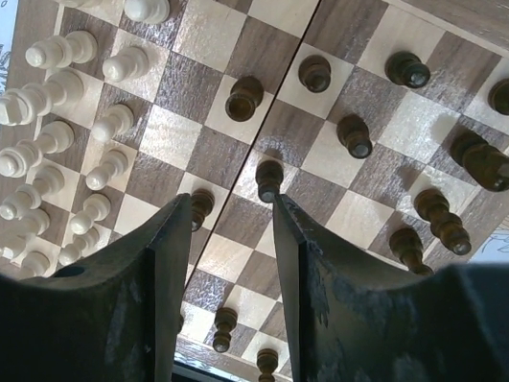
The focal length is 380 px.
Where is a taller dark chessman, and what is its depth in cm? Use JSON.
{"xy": [484, 161], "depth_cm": 16.6}
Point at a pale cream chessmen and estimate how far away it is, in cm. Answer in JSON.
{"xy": [13, 161], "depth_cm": 17.7}
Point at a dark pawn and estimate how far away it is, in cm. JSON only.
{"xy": [405, 70], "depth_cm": 15.9}
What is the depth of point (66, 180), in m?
0.232
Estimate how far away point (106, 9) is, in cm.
18.9
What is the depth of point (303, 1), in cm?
17.5
